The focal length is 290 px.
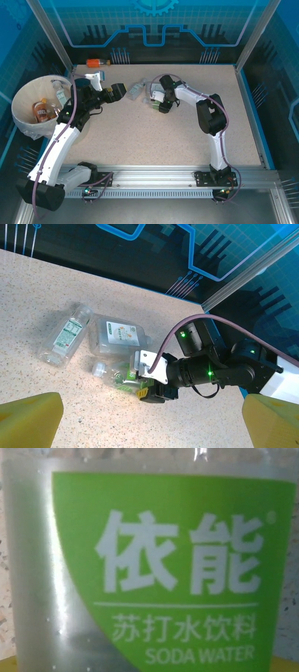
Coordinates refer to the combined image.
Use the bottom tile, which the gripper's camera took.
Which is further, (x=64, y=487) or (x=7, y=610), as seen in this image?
(x=7, y=610)

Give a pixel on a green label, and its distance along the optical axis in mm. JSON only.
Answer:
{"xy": [155, 595], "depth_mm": 49}

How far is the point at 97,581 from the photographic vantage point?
4.8 cm

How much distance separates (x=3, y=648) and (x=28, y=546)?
0.230ft

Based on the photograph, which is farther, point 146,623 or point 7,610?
point 7,610

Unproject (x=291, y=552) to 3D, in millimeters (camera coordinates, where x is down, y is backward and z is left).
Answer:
(-3, -112, -54)

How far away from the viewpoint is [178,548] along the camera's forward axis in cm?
4.8

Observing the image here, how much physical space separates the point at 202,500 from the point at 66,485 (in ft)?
0.073

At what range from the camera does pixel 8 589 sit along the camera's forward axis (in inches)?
3.88

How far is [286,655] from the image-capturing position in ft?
0.393

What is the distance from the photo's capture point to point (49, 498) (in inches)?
1.84

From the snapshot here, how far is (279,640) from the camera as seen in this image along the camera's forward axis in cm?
11.8

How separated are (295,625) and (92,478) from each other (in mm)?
106

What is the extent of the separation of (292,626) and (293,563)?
0.085 ft

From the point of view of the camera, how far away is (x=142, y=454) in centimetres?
9.7

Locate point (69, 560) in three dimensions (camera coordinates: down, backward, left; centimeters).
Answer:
(0.0, -4.8, 1.3)

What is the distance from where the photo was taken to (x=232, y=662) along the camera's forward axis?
5.2cm

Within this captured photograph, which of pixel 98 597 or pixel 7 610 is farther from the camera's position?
pixel 7 610
